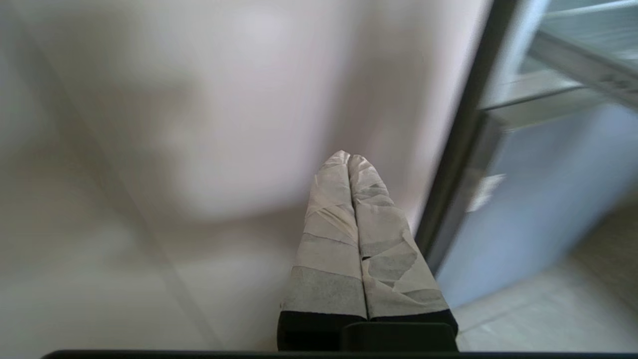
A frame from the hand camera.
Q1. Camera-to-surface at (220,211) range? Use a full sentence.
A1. The estimated depth of the surface at (220,211) from the camera is 50.3 cm.

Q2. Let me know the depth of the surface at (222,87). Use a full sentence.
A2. The camera sees the surface at (222,87) at a depth of 37.0 cm.

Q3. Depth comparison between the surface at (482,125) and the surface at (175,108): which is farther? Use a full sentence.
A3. Of the surface at (482,125) and the surface at (175,108), the one with the larger depth is the surface at (482,125).

